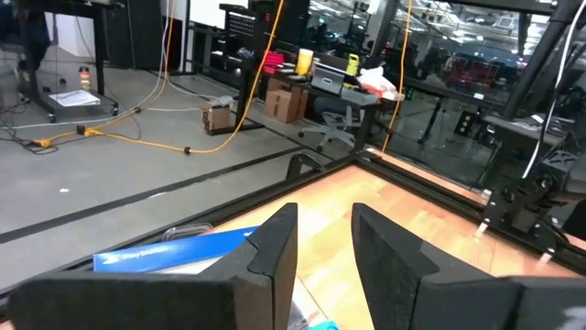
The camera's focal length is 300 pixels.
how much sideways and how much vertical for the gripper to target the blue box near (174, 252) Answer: left by 12.8 centimeters, then down by 11.8 centimeters
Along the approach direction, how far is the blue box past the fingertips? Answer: 14.3 centimeters
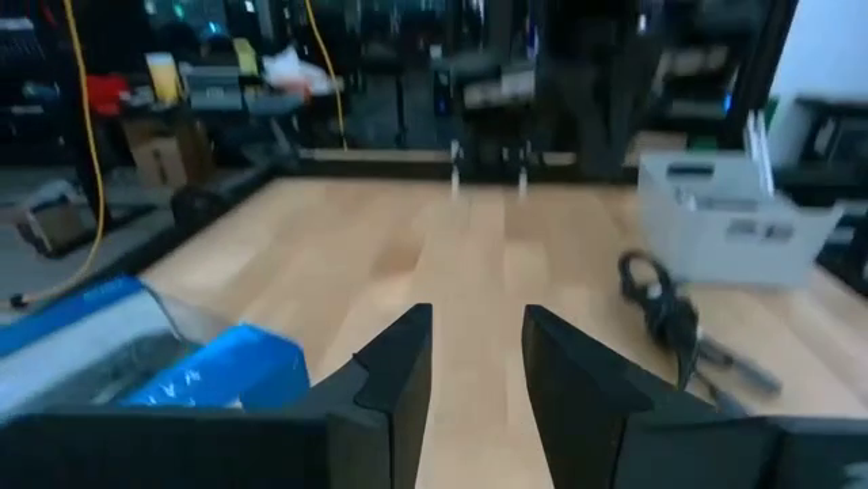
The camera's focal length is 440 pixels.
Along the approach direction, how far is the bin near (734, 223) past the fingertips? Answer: 28.4 centimeters
